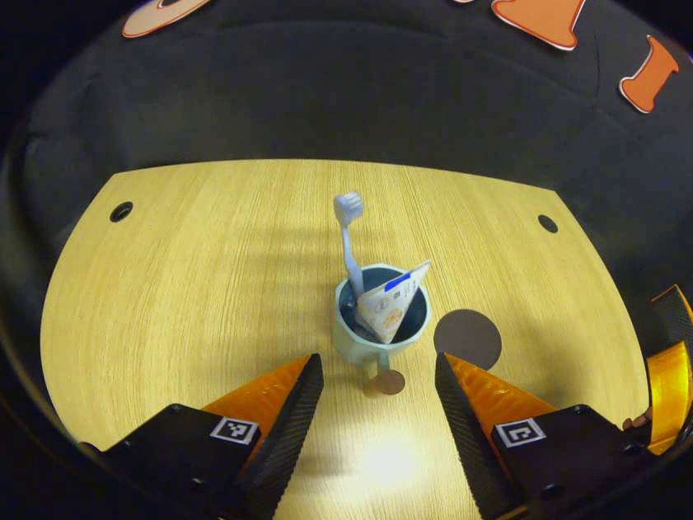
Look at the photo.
Which is further into the scene, the round dark coaster near (468, 339) or the surface at (347, 454)?
The round dark coaster near (468, 339).
Work out how far the wooden table near (202, 268) is from the camera's viewpoint. Answer in meters.
0.387 m.
At what distance from the camera does the surface at (413, 374) appear, in meters?
0.317 m.
please estimate depth for the surface at (269, 361)
Answer in meters.
0.315 m.
camera to the surface at (314, 277) longer than camera to the surface at (245, 348)?
Yes.
The surface at (266, 344) is it farther from camera than the surface at (186, 252)?
No.
